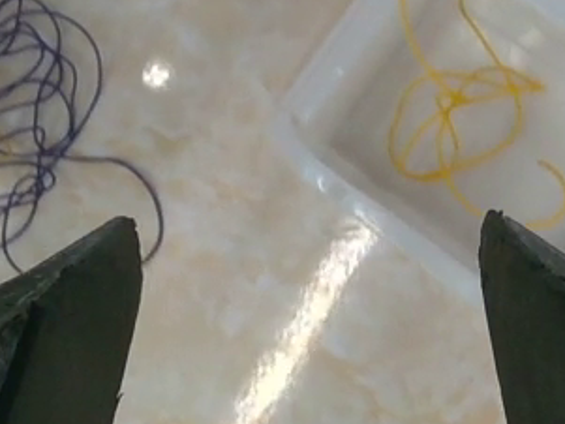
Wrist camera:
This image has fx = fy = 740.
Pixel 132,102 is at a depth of 40.8 cm.
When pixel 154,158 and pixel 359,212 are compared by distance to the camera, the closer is pixel 359,212.
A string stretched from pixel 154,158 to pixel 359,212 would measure 14.8 cm.
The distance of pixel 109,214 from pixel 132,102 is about 6.3 cm.
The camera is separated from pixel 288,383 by 38.9 cm.
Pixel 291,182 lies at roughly 38.7 cm from the camera.
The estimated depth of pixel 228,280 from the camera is 39.6 cm.
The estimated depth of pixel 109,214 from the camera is 41.2 cm.
